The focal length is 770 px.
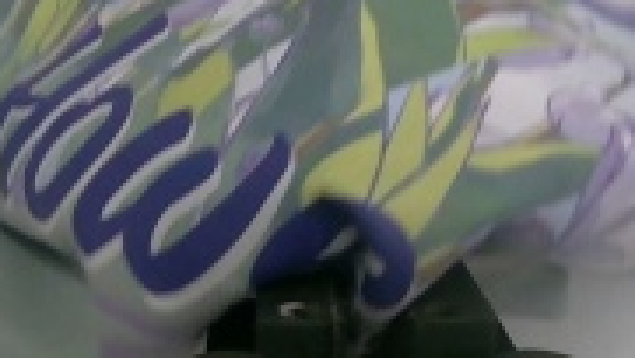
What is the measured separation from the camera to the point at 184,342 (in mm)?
99

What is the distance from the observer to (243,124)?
0.10 meters

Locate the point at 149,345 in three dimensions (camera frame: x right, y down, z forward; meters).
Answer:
(-0.023, 0.023, 0.102)

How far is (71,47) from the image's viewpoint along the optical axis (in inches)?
4.93

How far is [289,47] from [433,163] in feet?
0.08

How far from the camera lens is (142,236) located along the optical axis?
9.5 cm

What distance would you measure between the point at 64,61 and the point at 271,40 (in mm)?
42

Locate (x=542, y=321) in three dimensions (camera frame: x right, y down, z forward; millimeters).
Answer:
(53, 34, 182)

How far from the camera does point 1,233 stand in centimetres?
18.6

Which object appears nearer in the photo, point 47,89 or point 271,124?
point 271,124

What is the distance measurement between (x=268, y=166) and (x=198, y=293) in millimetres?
17

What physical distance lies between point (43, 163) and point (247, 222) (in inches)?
1.62

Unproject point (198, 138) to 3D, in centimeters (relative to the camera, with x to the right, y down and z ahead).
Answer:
(-1.5, -0.5, 9.6)

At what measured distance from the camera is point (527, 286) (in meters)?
0.19

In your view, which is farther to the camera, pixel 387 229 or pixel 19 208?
pixel 19 208

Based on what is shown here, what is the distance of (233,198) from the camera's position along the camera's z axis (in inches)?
3.60

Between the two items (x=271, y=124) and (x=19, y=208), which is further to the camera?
(x=19, y=208)

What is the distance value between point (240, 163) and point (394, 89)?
21mm

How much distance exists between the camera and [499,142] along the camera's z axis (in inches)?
3.73

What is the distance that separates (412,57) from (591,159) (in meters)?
0.03

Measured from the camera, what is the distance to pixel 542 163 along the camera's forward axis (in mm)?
95
